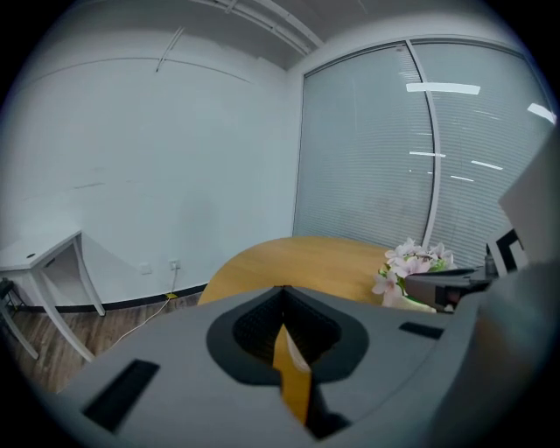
Of the round table at (306, 258) and point (223, 154), the one farther from the camera is point (223, 154).
The distance separating the round table at (306, 258) and point (289, 228) is roughly 82.9 centimetres.
Seen from the camera, point (307, 283) lies at a depth of 37.8 centimetres.
Looking at point (288, 234) and point (311, 207), the camera sits closer to point (311, 207).
Point (227, 292) is at a depth of 30.2 centimetres.
The camera is separated from point (398, 255) by 23.9 centimetres.
The distance of point (398, 255) from point (223, 154) is about 124.0 centimetres.
The straight-line distance between point (311, 207) and point (227, 292) is 100.4 centimetres.
